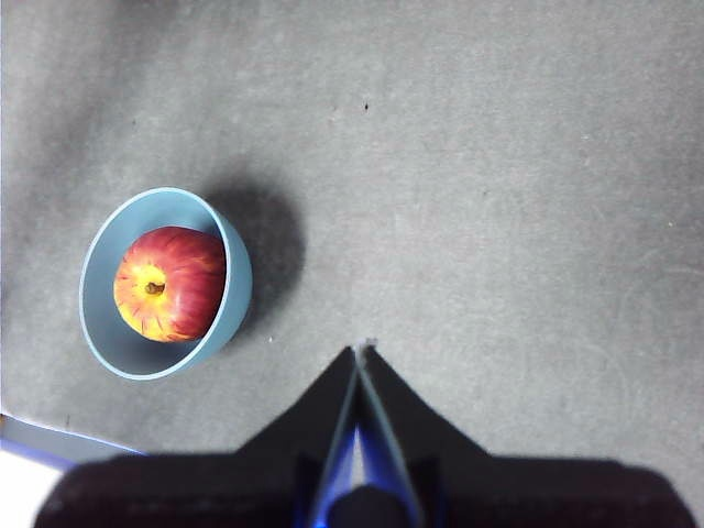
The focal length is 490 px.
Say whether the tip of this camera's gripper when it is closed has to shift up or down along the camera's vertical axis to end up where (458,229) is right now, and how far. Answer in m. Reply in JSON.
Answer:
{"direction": "up", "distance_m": 0.046}

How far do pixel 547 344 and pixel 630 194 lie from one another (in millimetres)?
92

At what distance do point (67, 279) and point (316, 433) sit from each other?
420mm

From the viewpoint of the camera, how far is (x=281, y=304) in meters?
0.339

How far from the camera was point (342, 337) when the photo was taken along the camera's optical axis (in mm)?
316

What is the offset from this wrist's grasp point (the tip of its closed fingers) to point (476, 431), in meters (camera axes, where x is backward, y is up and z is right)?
(-0.139, -0.067, 0.064)

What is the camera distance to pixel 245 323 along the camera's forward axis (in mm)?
348

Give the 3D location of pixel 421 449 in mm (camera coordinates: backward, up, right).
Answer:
(-81, -30, 10)

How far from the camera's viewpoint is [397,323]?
30.3 centimetres

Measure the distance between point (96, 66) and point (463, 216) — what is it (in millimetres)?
384

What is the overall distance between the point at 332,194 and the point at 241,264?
0.259 feet

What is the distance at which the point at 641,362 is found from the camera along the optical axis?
24.9 centimetres

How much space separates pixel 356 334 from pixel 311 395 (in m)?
0.214

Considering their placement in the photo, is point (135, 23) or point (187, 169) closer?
point (187, 169)

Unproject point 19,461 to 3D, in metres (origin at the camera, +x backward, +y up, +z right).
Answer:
(-0.413, -0.166, -0.285)

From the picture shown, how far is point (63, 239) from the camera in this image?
17.26 inches

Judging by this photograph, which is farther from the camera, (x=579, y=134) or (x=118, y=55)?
(x=118, y=55)

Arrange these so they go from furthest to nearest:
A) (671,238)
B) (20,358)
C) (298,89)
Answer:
(20,358) → (298,89) → (671,238)

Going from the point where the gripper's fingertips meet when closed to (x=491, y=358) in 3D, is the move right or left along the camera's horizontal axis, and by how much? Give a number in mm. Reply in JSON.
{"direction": "right", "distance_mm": 73}

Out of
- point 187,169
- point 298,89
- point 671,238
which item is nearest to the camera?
point 671,238

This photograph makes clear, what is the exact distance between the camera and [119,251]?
351 mm

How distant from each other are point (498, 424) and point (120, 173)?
0.360 m

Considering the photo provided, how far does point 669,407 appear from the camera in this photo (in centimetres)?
24.1

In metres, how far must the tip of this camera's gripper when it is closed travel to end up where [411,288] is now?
0.173

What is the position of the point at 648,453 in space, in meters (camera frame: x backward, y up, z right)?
(-0.240, -0.093, 0.139)

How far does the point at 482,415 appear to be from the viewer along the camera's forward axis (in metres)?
0.274

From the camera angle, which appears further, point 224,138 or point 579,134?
point 224,138
